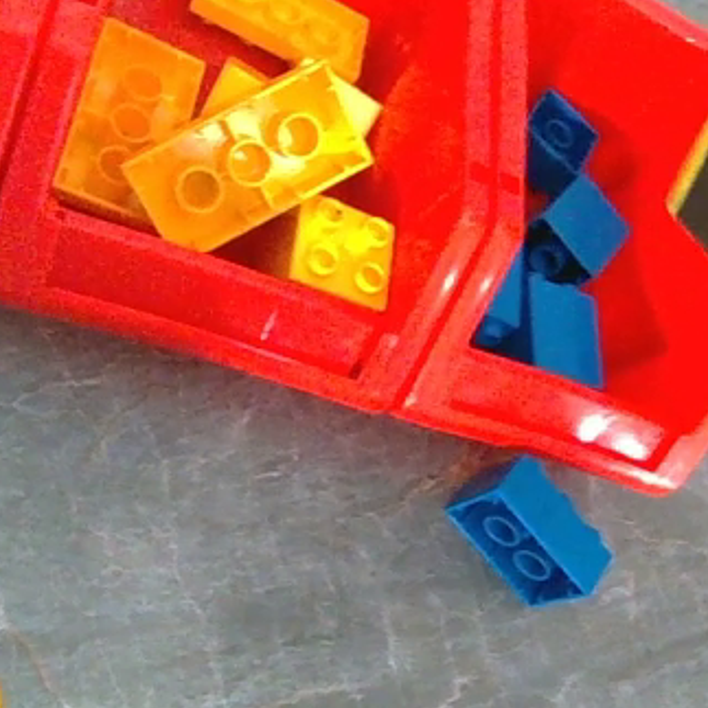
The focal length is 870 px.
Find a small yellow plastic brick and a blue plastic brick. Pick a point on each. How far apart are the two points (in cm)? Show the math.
Small yellow plastic brick: at (143, 84), depth ≈ 26.0 cm
Blue plastic brick: at (514, 514), depth ≈ 28.5 cm
Gap in the image plane ≈ 17.6 cm
Depth gap = 28.5 - 26.0 = 2.5 cm
Straight-line distance = √(gap in the image plane² + depth gap²) = √(17.6² + 2.5²) = 17.8 cm
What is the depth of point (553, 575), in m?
0.296
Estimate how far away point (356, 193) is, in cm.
30.1
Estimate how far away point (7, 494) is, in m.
0.228
